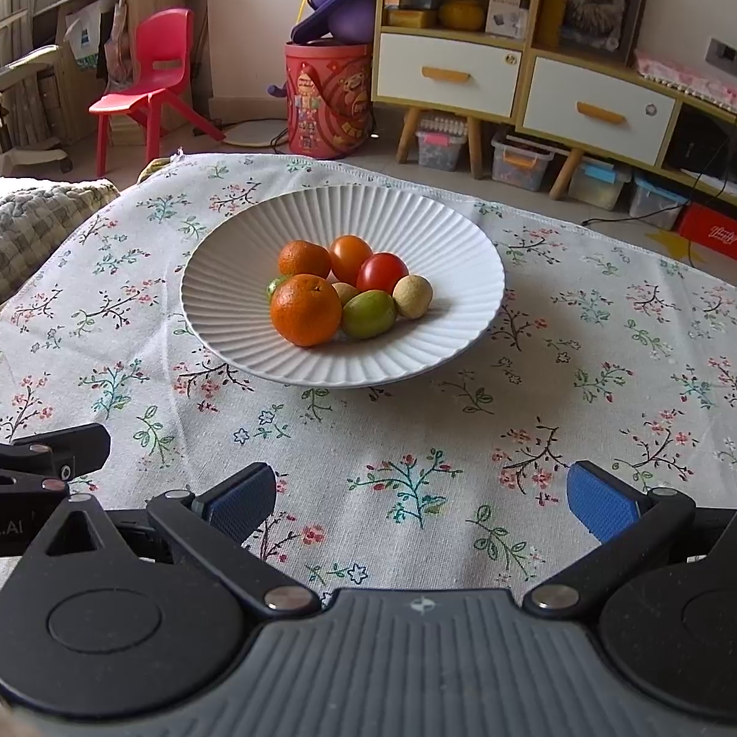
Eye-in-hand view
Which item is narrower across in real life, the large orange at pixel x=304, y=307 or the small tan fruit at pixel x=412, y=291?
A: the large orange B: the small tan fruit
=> B
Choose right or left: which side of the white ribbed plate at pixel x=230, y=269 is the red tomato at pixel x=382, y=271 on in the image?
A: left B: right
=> B
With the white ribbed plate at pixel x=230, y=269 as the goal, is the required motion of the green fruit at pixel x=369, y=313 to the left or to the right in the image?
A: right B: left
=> B
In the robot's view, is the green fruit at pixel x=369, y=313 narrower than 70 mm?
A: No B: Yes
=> B
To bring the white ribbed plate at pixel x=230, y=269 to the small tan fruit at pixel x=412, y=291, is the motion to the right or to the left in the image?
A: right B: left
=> A
